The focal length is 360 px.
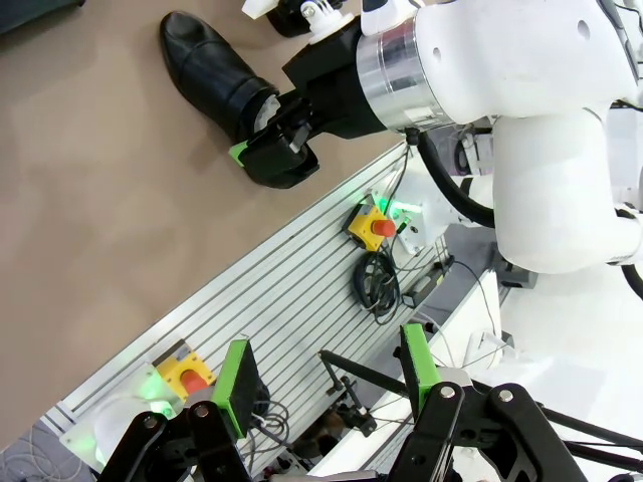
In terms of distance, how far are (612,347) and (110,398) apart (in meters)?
2.77

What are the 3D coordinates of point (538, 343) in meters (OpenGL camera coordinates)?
(1.599, -0.719, -2.315)

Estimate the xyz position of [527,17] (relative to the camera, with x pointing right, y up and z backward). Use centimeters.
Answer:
(10.7, 11.9, -14.1)

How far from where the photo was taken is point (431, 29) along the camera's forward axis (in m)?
0.18

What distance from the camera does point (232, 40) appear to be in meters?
0.43

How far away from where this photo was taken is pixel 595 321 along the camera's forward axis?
215.2cm

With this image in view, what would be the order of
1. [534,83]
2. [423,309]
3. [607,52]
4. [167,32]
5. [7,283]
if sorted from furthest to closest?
1. [423,309]
2. [167,32]
3. [7,283]
4. [534,83]
5. [607,52]

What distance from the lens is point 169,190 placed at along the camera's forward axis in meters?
0.42

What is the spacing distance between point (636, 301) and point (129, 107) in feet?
10.48

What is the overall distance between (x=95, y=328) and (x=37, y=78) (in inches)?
12.22

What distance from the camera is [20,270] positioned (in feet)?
1.03

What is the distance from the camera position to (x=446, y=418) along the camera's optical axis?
8.6cm

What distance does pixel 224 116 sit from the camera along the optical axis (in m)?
0.40

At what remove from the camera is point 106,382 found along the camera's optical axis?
0.52 meters

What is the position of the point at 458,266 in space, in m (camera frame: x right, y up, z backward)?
(0.503, -0.073, -1.283)

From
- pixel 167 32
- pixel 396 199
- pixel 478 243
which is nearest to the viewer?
pixel 167 32

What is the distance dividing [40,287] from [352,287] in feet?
2.16

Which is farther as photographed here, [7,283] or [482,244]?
[482,244]

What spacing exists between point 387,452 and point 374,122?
980 millimetres

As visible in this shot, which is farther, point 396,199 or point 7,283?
point 396,199

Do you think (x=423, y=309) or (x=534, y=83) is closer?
(x=534, y=83)

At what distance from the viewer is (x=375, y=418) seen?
2.843ft

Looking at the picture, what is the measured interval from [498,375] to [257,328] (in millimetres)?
868
